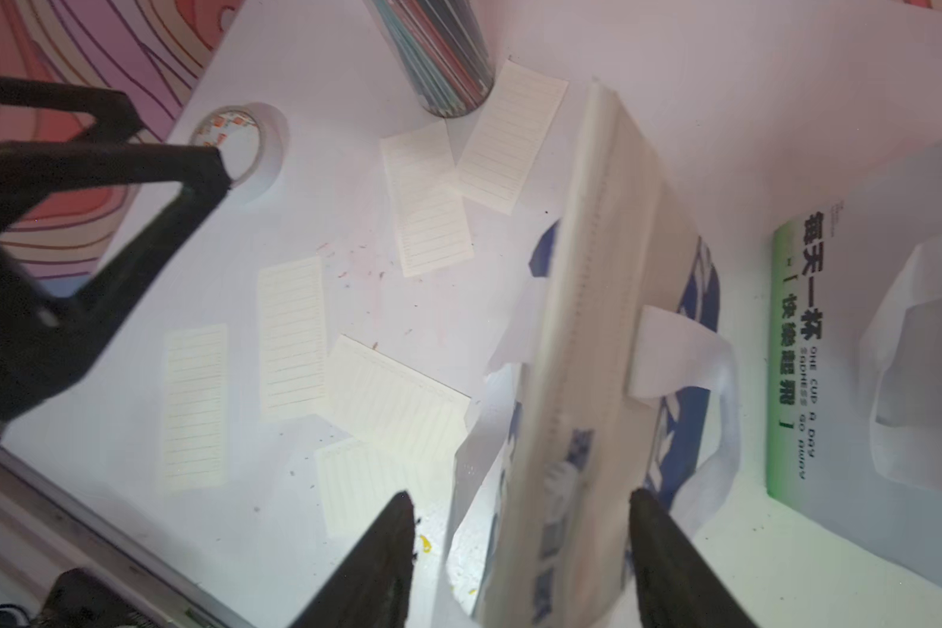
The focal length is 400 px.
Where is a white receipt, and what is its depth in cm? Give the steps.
Pixel: (522, 105)
Opposite edges: (478, 202), (536, 73)
Size in pixels = √((536 − 478)² + (202 − 73)²) = 141 px
True size ≈ 14.1 cm
Depth = focal length × true size / size in pixels = 400 × 14.1 / 141 = 40.0 cm
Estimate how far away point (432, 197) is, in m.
0.40
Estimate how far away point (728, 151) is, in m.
0.37
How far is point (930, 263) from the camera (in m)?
0.18
